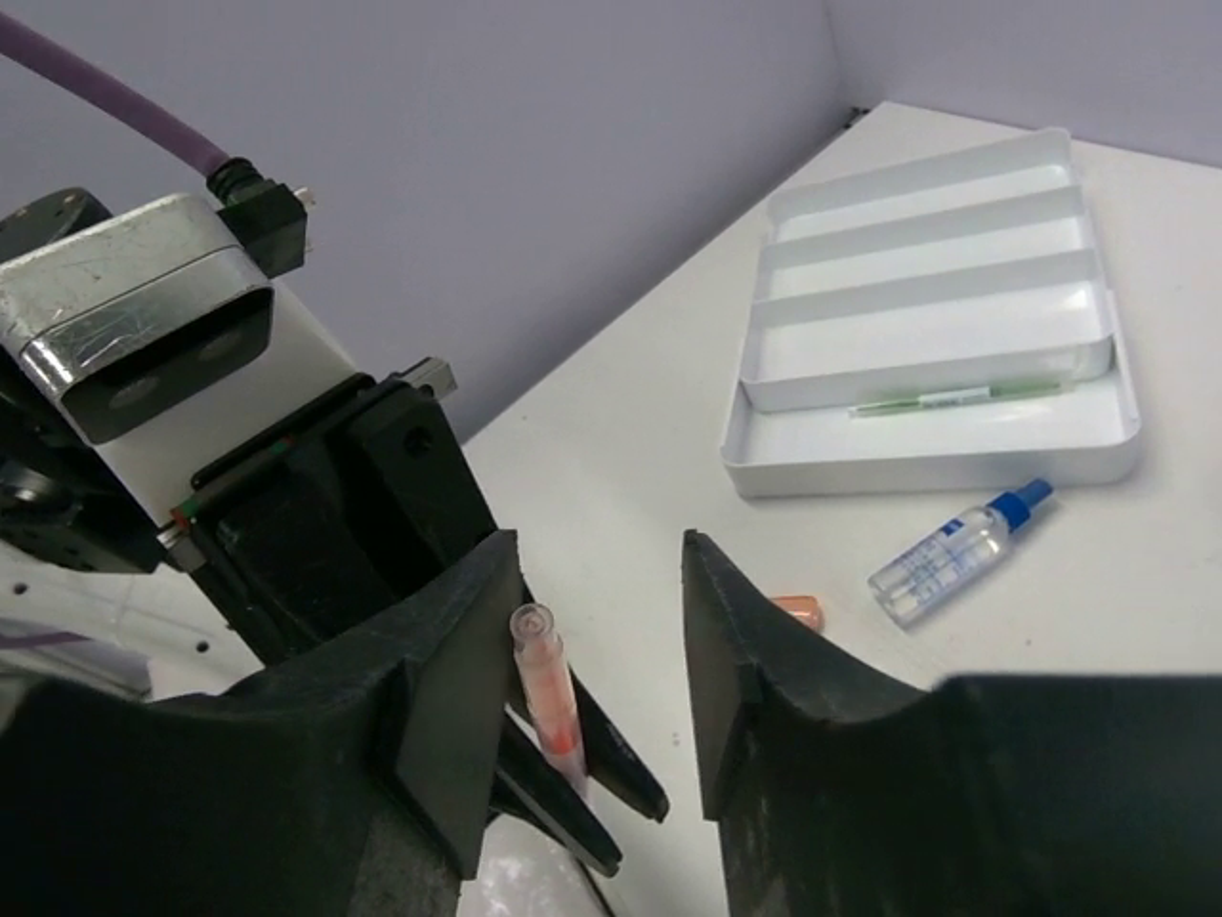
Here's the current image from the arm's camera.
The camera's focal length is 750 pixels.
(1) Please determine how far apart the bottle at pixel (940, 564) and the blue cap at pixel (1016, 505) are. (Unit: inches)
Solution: 2.4 inches
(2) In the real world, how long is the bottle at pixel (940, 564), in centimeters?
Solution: 12.9 centimeters
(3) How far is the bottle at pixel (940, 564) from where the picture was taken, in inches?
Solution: 18.0 inches
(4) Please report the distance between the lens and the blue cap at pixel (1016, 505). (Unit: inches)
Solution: 18.2 inches
